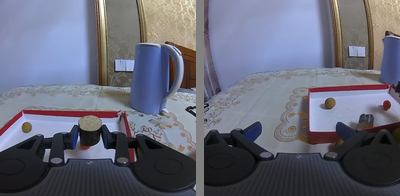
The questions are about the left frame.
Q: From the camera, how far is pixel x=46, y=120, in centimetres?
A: 31.8 cm
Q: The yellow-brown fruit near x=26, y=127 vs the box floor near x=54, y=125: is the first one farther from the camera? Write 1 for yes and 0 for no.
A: 0
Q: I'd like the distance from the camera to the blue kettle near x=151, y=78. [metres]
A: 0.326 m
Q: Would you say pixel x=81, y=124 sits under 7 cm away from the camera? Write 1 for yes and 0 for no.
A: 0
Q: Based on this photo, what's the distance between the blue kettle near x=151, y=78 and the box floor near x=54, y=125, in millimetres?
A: 325 mm
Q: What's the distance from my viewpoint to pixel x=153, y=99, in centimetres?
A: 34.1 cm
